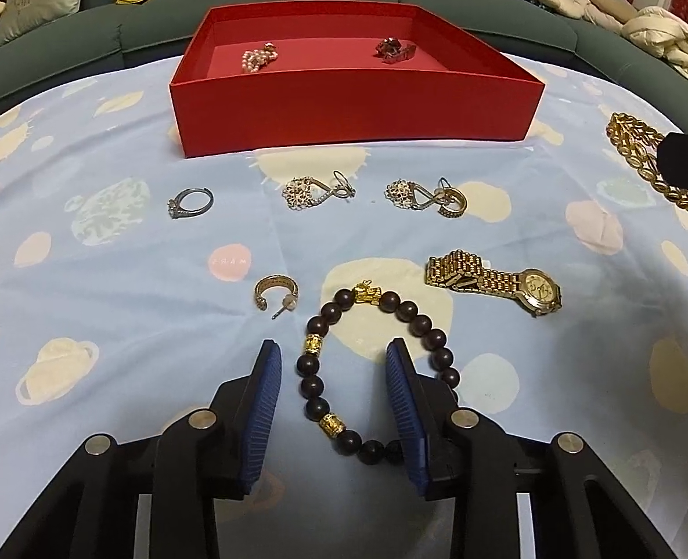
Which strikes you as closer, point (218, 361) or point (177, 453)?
point (177, 453)

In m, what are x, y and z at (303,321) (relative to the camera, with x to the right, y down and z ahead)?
(-0.015, 0.016, 0.135)

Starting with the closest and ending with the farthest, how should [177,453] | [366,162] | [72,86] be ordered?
[177,453]
[366,162]
[72,86]

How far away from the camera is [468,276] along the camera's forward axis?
0.148m

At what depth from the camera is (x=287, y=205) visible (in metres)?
0.172

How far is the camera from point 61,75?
1.858 feet

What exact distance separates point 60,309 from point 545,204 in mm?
264

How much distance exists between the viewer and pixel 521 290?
0.146 meters

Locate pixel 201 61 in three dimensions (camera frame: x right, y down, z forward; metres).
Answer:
(-0.114, -0.174, 0.234)

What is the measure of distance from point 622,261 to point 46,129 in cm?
45.6

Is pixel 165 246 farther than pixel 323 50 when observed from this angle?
No

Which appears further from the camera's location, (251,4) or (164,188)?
(251,4)

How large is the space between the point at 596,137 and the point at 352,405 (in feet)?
1.085

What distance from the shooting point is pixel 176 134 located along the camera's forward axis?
0.679 feet

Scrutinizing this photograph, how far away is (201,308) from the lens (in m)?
0.135

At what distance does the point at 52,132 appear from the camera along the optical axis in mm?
219

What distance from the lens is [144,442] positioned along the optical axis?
7.2cm

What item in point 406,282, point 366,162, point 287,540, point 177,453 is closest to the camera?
point 177,453

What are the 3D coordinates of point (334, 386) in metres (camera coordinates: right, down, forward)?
(-0.003, 0.037, 0.121)

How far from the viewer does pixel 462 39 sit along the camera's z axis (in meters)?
0.267

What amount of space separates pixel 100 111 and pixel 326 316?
10.96 inches

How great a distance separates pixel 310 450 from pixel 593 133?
14.01 inches

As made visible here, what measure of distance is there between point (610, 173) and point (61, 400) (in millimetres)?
373
